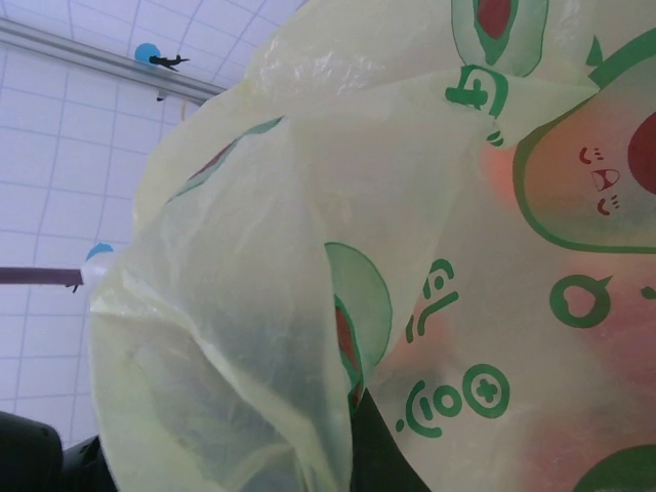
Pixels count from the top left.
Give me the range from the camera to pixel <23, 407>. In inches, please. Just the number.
25.3
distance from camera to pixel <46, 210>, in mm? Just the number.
682
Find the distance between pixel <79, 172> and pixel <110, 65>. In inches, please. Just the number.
8.1
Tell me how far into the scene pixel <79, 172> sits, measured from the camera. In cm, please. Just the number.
71.2
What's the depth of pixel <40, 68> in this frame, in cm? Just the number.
69.1
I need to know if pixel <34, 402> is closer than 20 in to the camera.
no
